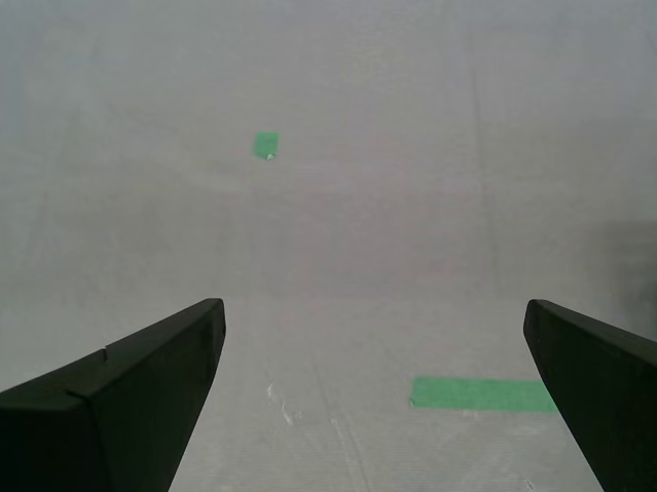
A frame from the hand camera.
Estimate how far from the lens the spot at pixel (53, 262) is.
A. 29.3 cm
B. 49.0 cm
A.
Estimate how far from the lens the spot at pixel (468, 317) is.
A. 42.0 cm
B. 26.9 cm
B.
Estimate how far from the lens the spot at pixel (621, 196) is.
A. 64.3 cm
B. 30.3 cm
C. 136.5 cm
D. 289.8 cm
B.
